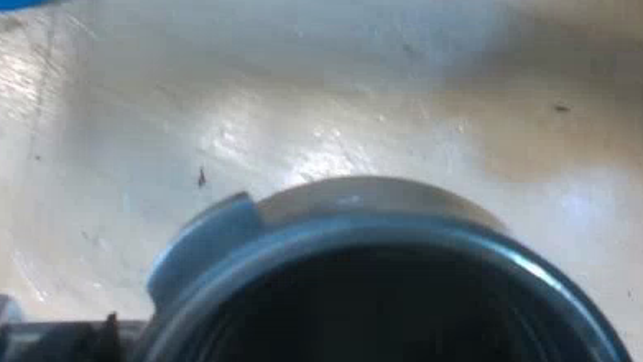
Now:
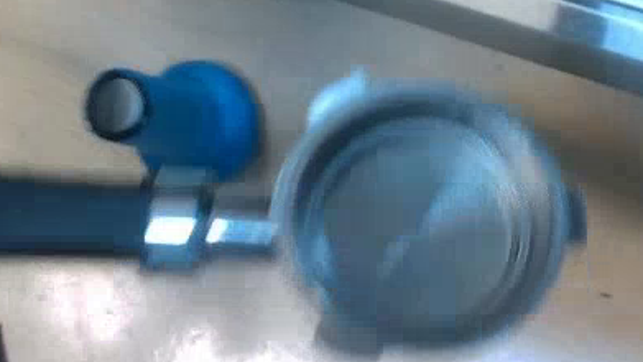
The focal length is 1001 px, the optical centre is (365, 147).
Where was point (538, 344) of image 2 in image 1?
[476, 183]
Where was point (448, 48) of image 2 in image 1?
out of view
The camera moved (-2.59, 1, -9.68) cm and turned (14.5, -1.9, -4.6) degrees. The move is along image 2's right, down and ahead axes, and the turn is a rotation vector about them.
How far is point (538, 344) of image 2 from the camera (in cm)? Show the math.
In image 1: (476, 183)
Lens distortion: small
Corrected for the turn = (476, 183) rotated by (-14.5, 1.9, 4.6) degrees = (502, 456)
Parallax in y = 456 − 344 = 112 px
Pixels from centre = 456 − 147 = 309 px
Depth = (focal length × move down − pixels from centre × move ahead) / parallax = (1001 × 1 − 309 × (-9.68)) / 112 = (1001 − (-2991.12)) / 112 = 3992.12 / 112 = 35.6 cm
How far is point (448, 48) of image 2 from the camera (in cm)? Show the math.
In image 1: out of view, so can't triangulate
Estimated depth ≈ 37.2 cm
